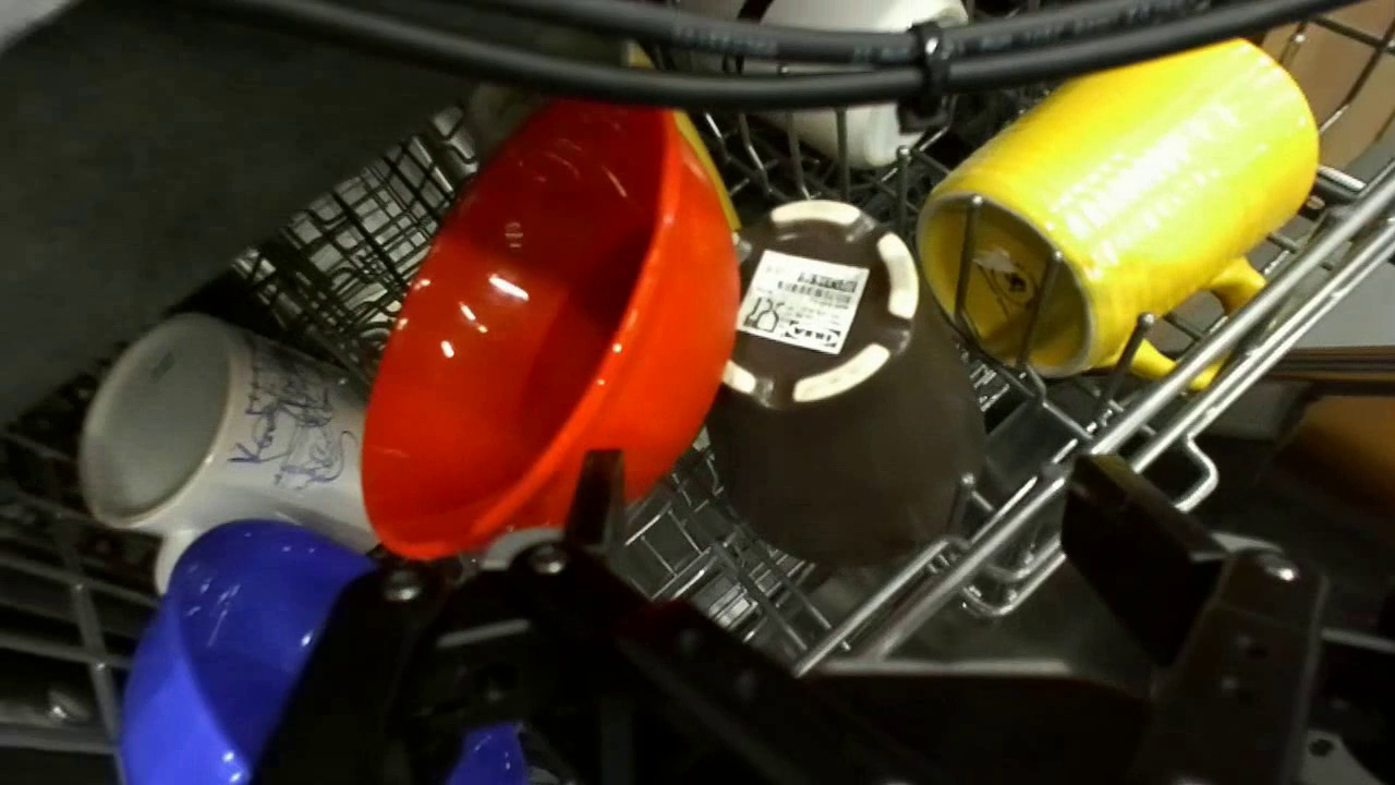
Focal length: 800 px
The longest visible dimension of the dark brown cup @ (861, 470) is 11.6 centimetres.
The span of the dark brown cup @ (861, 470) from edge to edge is 7.3 centimetres.
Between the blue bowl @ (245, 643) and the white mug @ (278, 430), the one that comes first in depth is the blue bowl.
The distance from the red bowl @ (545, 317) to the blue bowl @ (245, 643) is 12.6 centimetres.
